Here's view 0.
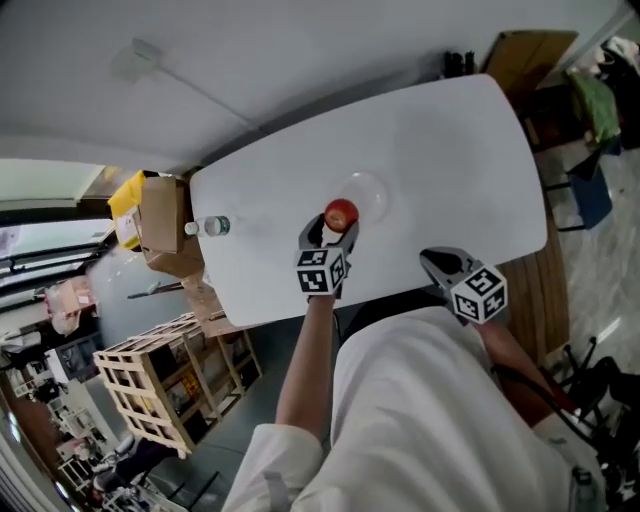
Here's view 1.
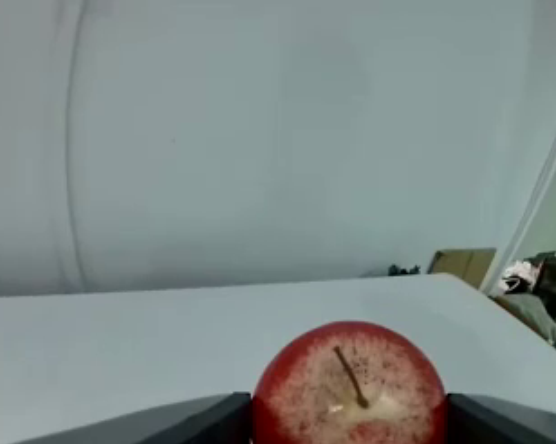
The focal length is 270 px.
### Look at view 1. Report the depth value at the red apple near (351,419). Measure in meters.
~0.060 m

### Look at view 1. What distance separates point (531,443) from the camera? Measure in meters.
~0.029 m

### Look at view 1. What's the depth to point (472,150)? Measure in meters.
~0.733 m

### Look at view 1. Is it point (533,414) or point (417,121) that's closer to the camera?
point (533,414)

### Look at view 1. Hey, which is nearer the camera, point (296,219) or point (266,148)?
point (266,148)

